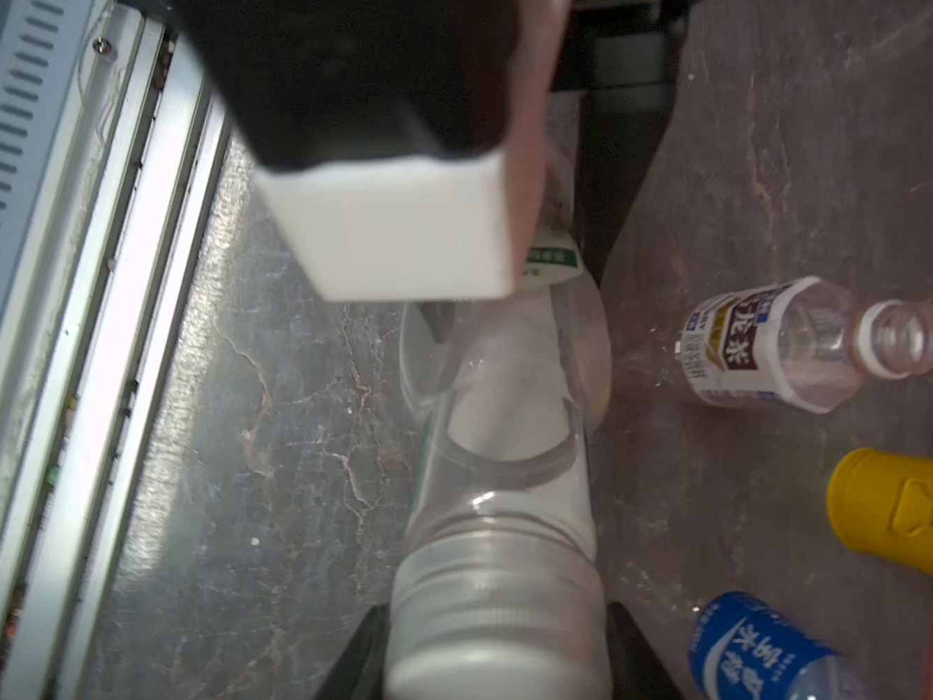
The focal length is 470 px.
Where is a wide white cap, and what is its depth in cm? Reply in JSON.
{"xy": [499, 681], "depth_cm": 7.1}
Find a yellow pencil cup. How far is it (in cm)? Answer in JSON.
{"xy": [903, 504], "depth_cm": 37.4}
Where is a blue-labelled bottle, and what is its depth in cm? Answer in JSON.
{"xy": [783, 684], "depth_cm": 23.5}
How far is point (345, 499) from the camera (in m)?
0.334
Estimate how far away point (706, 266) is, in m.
0.412
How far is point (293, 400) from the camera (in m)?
0.327
